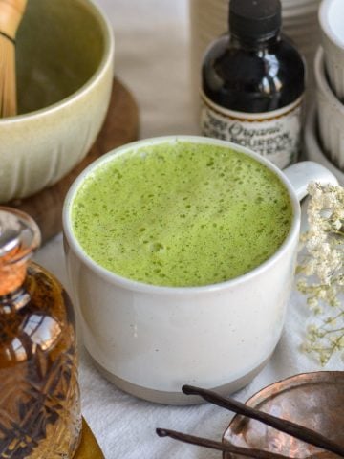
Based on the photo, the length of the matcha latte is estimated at 0.088 metres.
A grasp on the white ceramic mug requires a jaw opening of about 0.104 metres.
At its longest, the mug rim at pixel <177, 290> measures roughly 0.091 metres.
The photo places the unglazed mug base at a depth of 0.533 metres.
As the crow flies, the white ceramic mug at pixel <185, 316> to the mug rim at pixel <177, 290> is 0.012 metres.
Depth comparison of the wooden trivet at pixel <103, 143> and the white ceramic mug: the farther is the wooden trivet.
